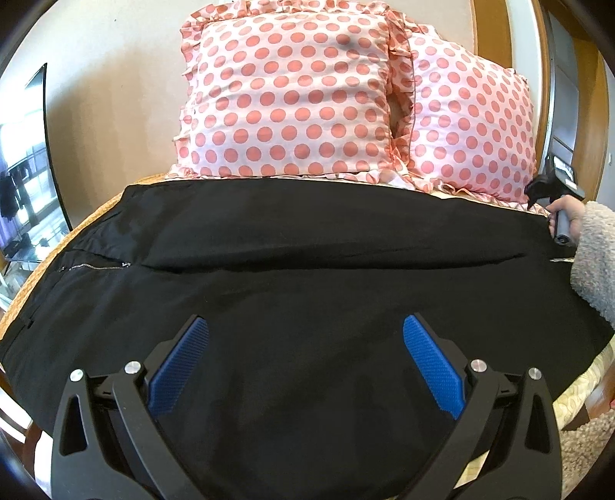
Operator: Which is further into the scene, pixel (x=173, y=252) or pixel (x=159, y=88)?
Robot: Pixel (x=159, y=88).
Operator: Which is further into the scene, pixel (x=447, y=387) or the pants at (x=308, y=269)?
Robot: The pants at (x=308, y=269).
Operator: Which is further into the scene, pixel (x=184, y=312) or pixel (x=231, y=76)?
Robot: Pixel (x=231, y=76).
